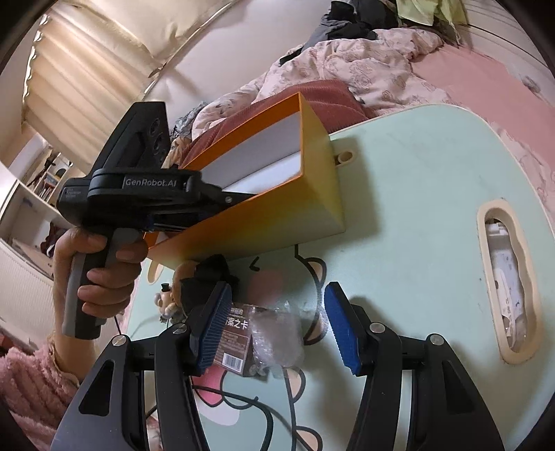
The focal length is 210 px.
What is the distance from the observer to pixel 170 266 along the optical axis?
24.7cm

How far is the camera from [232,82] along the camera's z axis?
107.2cm

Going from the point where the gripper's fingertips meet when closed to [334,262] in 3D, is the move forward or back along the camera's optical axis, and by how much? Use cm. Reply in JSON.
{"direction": "forward", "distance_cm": 2.1}

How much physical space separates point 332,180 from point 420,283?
0.105 m

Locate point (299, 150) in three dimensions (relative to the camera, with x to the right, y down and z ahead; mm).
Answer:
(27, -96, 236)

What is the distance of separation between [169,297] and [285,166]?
202 millimetres

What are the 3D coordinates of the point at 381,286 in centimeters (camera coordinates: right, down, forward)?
(6.6, 3.4, 12.1)

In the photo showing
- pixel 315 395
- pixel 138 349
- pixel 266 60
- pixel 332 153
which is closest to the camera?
pixel 138 349

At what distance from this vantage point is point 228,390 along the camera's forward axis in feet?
0.468

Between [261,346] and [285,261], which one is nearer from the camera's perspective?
[261,346]

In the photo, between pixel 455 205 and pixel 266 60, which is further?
pixel 266 60

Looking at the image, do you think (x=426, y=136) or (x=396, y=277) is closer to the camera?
(x=396, y=277)

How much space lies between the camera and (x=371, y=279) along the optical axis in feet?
0.417

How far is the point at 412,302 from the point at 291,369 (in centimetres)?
9.1

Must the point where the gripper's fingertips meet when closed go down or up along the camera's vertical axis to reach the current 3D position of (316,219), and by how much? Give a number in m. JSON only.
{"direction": "up", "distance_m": 0.046}

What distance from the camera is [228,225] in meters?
0.160

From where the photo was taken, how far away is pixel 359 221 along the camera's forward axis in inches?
6.03

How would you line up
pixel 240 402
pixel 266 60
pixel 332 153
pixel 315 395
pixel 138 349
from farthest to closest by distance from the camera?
pixel 266 60 > pixel 332 153 > pixel 240 402 > pixel 315 395 > pixel 138 349

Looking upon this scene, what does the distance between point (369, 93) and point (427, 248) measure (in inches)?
12.62

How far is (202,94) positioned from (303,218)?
1.432 meters

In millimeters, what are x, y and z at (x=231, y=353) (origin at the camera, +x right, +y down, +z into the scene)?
(-33, 90, 139)

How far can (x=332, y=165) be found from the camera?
0.604ft

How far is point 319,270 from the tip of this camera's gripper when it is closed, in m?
0.041

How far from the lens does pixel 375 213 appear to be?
0.148 metres

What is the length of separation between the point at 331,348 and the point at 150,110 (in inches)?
8.77

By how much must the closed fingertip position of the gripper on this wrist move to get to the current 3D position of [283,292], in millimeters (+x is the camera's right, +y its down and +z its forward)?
(5, 11, 35)

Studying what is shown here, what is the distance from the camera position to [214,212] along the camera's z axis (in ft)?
0.504
